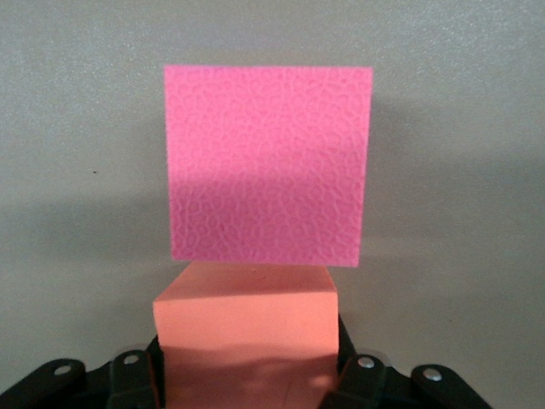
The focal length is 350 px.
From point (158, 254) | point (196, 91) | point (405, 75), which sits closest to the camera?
point (196, 91)

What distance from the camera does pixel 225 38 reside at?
0.148 metres

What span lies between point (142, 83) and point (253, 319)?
112 mm

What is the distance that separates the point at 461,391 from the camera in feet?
0.318

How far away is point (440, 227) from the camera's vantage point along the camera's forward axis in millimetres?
159

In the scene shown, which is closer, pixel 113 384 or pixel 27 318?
pixel 113 384

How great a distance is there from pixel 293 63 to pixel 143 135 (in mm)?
75

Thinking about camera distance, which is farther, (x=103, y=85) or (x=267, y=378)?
(x=103, y=85)

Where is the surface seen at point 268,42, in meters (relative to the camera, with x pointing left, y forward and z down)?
(0.001, 0.147, -0.069)

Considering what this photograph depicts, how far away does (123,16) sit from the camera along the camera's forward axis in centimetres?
14.9

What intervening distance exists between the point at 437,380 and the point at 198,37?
0.155m

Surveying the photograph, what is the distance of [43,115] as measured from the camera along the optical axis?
0.161m

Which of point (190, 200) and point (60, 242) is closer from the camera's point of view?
point (190, 200)

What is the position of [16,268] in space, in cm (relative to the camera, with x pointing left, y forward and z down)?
(13.1, 17.8, 3.3)

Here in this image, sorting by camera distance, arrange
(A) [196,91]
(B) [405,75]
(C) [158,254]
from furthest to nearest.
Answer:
1. (C) [158,254]
2. (B) [405,75]
3. (A) [196,91]

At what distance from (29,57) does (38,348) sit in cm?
14.8

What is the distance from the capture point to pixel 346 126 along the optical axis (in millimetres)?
97

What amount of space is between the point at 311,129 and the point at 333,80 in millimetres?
14

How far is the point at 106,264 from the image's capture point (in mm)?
175

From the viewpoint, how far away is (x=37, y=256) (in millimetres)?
176

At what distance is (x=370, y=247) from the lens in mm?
164

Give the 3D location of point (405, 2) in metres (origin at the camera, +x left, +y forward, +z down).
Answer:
(-0.055, 0.140, -0.083)

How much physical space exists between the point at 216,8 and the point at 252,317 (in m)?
0.125
